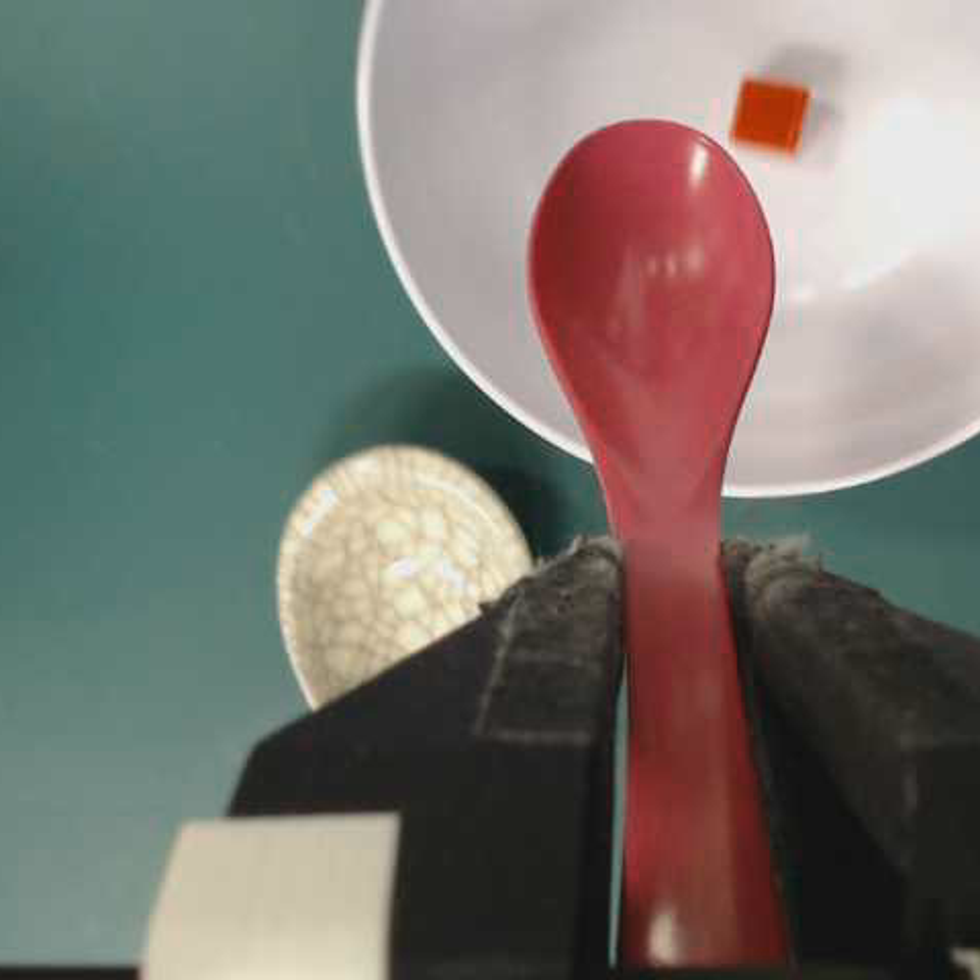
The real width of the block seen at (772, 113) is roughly 15 mm.
